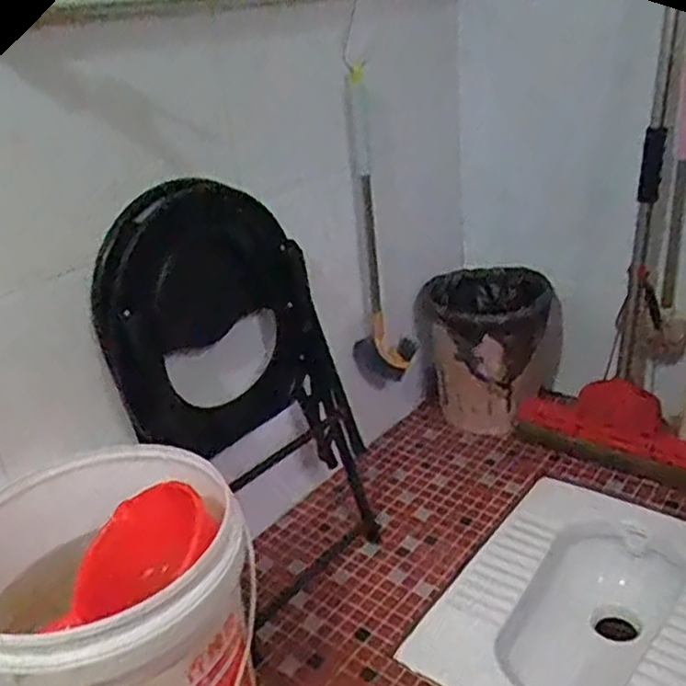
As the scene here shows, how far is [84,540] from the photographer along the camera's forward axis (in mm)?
877

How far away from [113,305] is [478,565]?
0.69m

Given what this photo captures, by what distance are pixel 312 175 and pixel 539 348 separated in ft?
1.97

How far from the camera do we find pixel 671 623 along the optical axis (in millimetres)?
1013

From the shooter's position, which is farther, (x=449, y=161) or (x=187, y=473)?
(x=449, y=161)

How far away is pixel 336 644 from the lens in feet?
3.44

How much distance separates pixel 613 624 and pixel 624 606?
0.118 feet

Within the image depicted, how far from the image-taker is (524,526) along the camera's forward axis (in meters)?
1.22

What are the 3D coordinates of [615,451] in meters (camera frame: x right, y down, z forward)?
(0.490, 0.196, 1.302)

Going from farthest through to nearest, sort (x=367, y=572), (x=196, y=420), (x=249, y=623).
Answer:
(x=367, y=572) → (x=196, y=420) → (x=249, y=623)

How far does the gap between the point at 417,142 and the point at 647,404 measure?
649mm

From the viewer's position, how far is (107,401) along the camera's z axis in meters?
0.93

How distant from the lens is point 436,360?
1.39 metres

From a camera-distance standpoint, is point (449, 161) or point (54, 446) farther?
point (449, 161)

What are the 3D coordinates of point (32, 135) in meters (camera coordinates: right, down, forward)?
(-0.343, -0.229, 0.801)

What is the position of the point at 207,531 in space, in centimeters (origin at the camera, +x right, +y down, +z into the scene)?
(-15.2, 21.0, 80.9)

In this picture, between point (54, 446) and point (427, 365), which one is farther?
point (427, 365)

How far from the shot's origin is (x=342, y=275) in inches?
48.89

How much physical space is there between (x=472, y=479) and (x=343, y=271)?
44.6 centimetres

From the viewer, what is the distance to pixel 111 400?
93.0 centimetres

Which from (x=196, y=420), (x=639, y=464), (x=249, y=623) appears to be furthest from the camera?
(x=639, y=464)

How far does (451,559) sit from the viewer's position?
1.17 m

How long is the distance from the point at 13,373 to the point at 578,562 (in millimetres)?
925
